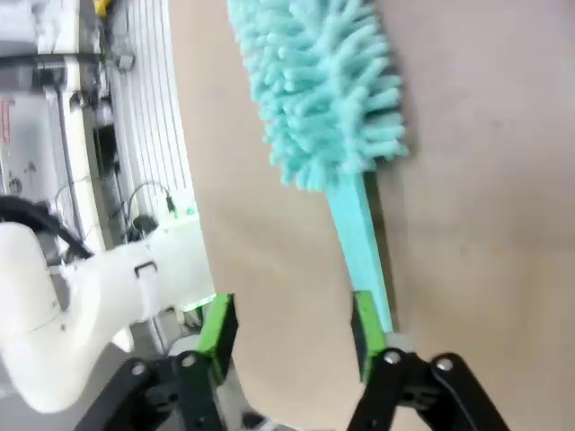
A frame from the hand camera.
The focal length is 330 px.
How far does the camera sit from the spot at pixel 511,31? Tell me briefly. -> Roughly 13.7 centimetres.
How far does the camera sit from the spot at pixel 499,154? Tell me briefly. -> Roughly 16.4 centimetres.
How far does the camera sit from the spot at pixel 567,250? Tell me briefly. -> Roughly 14.5 centimetres.
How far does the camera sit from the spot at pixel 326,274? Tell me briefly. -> Roughly 26.4 centimetres.
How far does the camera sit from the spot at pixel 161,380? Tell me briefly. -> Roughly 9.1 centimetres.
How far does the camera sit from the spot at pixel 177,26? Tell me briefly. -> Roughly 31.4 centimetres.
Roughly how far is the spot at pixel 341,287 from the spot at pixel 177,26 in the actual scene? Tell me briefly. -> Close to 33.2 centimetres.
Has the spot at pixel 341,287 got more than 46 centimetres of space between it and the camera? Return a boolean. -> false
